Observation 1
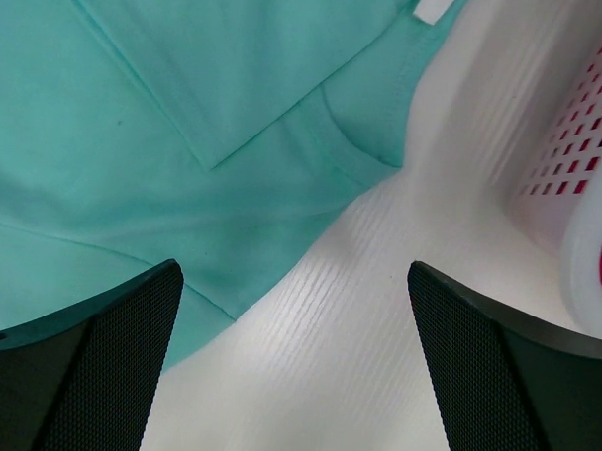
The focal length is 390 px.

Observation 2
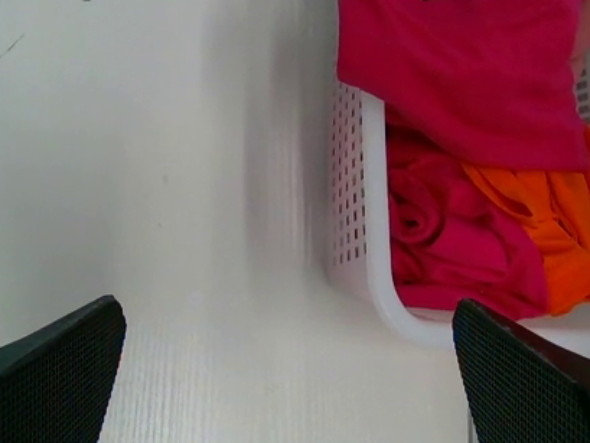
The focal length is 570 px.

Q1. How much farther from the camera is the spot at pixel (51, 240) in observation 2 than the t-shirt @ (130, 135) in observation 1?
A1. 90 mm.

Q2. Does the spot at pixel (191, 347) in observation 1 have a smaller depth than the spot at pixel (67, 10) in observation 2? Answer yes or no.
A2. Yes.

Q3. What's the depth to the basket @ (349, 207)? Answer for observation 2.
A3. 328 mm.

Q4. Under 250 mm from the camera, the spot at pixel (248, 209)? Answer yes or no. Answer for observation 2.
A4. No.

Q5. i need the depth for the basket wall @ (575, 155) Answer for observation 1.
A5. 171 mm.

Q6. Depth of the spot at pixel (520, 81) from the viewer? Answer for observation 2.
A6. 294 mm.

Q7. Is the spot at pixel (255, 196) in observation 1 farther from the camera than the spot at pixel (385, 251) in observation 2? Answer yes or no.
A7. No.

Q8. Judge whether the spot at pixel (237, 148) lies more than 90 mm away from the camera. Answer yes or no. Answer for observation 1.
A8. Yes.

